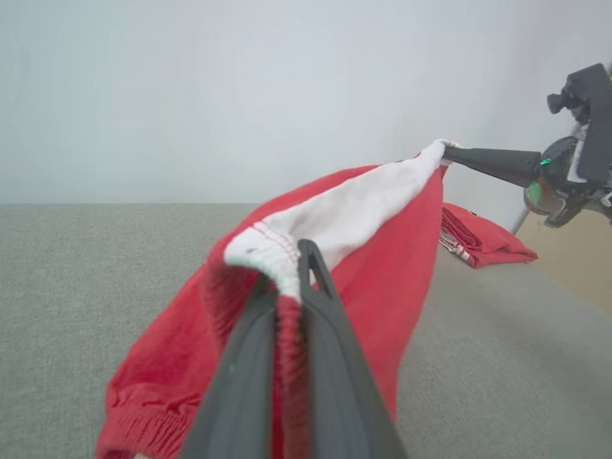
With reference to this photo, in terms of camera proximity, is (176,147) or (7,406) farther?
(176,147)

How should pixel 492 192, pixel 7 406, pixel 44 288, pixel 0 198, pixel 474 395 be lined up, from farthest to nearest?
1. pixel 492 192
2. pixel 0 198
3. pixel 474 395
4. pixel 44 288
5. pixel 7 406

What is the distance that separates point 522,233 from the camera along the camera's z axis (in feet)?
4.62

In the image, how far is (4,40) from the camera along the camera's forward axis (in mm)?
358

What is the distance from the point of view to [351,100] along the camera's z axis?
2.217 feet

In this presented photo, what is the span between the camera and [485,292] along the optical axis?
42.1 centimetres

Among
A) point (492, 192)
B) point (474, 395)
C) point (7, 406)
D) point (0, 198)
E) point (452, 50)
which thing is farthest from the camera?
point (492, 192)

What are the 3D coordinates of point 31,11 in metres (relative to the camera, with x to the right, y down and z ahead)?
(-0.340, -0.273, 0.361)

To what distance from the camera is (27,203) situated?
448 millimetres

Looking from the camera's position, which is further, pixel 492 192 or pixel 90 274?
pixel 492 192

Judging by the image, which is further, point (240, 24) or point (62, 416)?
point (240, 24)

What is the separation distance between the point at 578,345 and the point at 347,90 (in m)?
0.56

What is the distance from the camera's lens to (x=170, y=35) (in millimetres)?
456

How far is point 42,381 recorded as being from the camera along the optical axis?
173 millimetres

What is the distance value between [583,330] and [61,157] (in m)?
0.78

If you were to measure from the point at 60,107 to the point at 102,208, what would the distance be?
191 mm

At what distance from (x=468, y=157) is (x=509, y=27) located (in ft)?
2.38

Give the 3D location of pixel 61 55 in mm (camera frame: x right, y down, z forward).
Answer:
(-325, -234, 397)

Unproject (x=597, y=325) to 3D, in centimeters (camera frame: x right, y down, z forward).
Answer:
(41.5, 13.6, 44.8)

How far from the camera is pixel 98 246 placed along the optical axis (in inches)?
11.50

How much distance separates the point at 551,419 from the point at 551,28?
102.0cm

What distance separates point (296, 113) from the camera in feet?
2.05

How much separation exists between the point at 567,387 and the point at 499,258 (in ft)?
0.75
